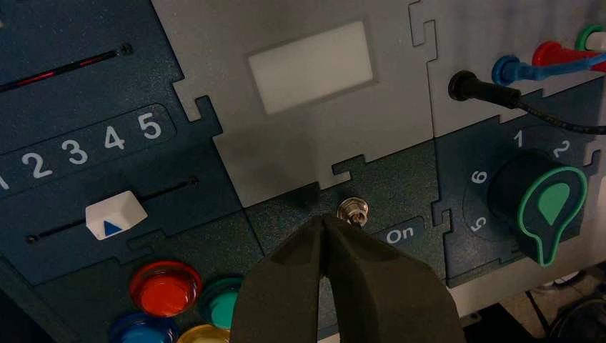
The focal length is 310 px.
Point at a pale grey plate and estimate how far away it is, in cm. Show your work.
Position in the image: (311, 65)
Endpoints: (182, 103), (429, 103)
Span in pixels = 429 - 182 = 247 px
True span ~ 10.9 cm
Distance from the camera = focal length * true span / span in pixels = 310 * 10.9 / 247 = 13.7 cm
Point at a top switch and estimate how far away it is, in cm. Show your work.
Position in the image: (353, 211)
Endpoints: (339, 205), (368, 215)
Span in pixels = sqrt((368 - 339)**2 + (215 - 205)**2) = 31 px
True span ~ 1.6 cm
Distance from the camera = focal length * true span / span in pixels = 310 * 1.6 / 31 = 16.0 cm
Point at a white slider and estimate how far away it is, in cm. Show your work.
Position in the image: (113, 214)
Endpoints: (107, 198), (121, 232)
Span in pixels = sqrt((121 - 107)**2 + (232 - 198)**2) = 37 px
True span ~ 1.5 cm
Distance from the camera = focal length * true span / span in pixels = 310 * 1.5 / 37 = 12.6 cm
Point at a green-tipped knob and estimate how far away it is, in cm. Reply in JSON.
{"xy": [549, 208], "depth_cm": 16.0}
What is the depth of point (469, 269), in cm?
19.6
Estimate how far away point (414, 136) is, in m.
0.150
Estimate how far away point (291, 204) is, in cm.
14.9
